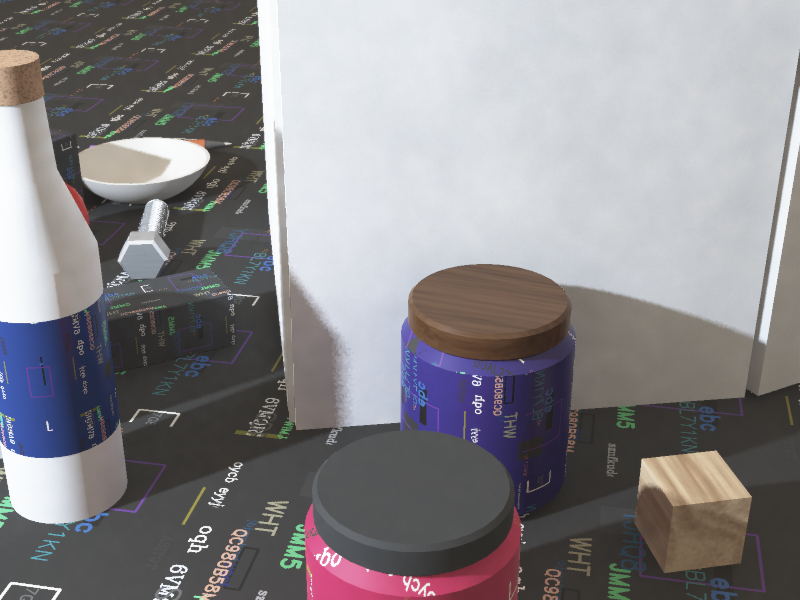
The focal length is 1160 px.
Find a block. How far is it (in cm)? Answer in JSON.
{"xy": [692, 511], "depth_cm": 54.3}
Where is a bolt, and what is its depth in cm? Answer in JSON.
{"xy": [147, 244], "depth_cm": 82.9}
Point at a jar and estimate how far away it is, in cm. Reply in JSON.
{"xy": [412, 522], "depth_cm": 43.9}
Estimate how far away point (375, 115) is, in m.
0.590
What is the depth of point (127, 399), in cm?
69.6
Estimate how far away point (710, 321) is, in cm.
67.3
